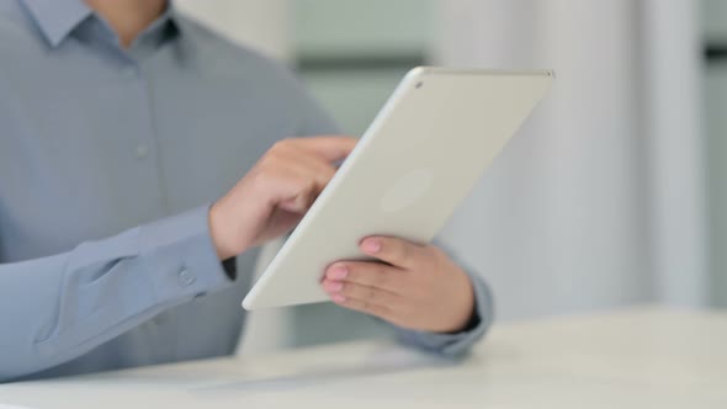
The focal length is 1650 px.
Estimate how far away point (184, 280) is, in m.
1.255
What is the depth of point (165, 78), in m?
1.508
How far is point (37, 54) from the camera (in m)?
1.423
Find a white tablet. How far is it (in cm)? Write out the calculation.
Pixel: (403, 174)
Edge pixels: (245, 307), (551, 73)
Apparent span = sqrt((551 - 245)^2 + (307 - 73)^2) = 385 px
Actual span: about 28.8 cm
Depth = focal length * actual span / apparent span = 1650 * 28.8 / 385 = 123.4 cm
